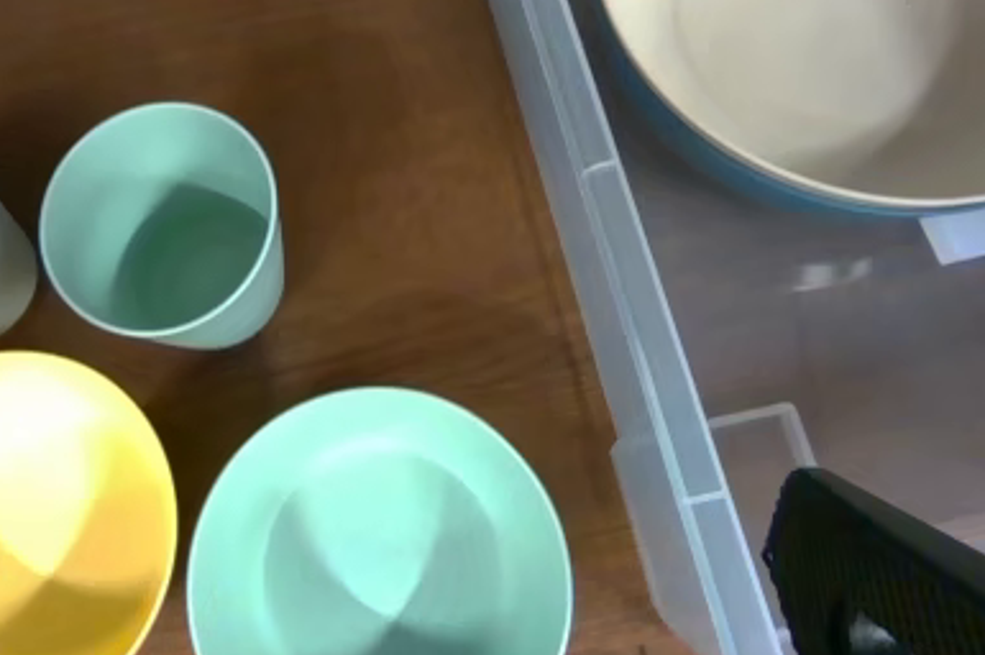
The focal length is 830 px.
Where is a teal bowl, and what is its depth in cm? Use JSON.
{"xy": [377, 564], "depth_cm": 30.2}
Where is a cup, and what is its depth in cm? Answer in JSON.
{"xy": [162, 249], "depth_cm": 33.9}
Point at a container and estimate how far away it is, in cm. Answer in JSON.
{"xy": [758, 308], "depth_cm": 32.8}
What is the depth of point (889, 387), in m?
0.316
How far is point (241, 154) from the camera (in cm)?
28.6
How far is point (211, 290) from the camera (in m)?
0.338
